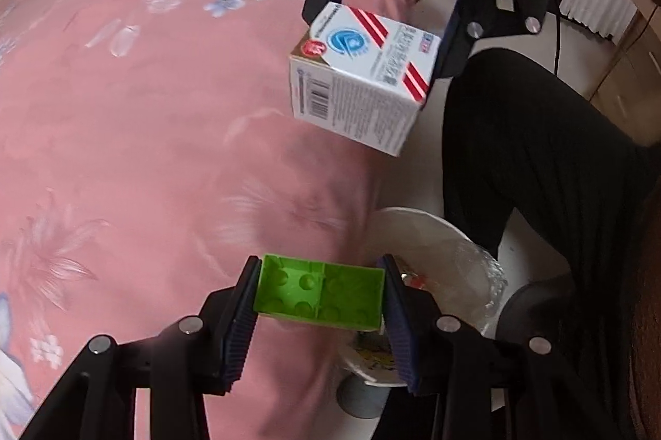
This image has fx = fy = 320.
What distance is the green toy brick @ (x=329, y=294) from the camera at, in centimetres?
10.1 cm
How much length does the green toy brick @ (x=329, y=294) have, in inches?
1.6 in
